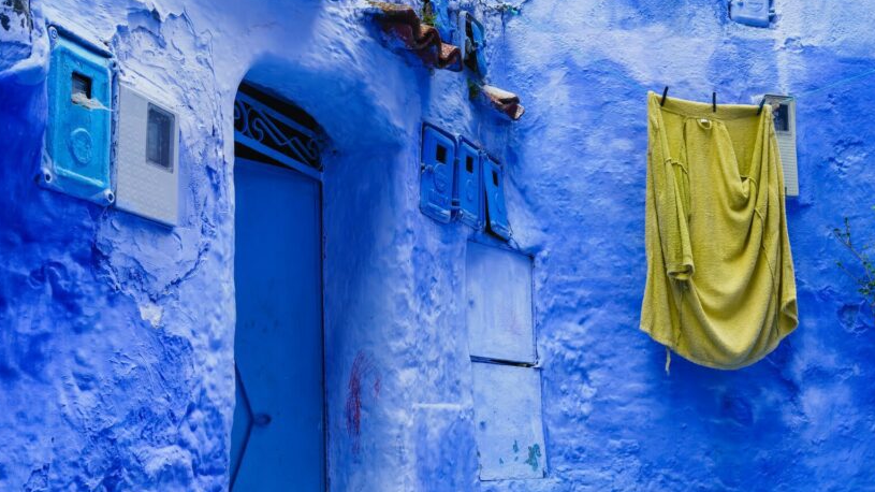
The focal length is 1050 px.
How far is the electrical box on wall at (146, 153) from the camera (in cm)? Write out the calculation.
Edge pixels: (119, 81), (174, 225)
Real size ≈ 42.9 cm
Size in the image = √((174 - 119)² + (225 - 81)²) = 154 px
Depth = focal length · real size / size in the image = 1050 · 42.9 / 154 = 292.5 cm
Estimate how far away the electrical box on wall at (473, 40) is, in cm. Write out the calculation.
Edge pixels: (472, 14), (475, 76)
Real size ≈ 29.7 cm
Size in the image = √((475 - 472)² + (76 - 14)²) = 62 px
Depth = focal length · real size / size in the image = 1050 · 29.7 / 62 = 503.0 cm
